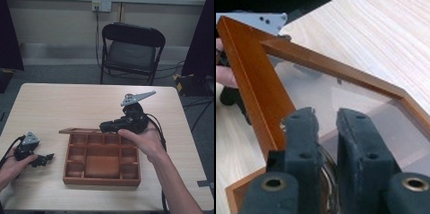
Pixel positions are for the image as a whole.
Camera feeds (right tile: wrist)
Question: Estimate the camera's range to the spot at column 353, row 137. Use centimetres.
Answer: roughly 9.0 cm

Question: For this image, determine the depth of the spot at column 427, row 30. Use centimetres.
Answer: roughly 45.1 cm

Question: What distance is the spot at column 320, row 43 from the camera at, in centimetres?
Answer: roughly 49.7 cm

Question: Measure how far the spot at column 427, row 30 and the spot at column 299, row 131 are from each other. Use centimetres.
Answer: roughly 40.6 cm

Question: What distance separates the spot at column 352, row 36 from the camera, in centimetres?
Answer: roughly 48.7 cm

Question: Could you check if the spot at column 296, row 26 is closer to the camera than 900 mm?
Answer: yes

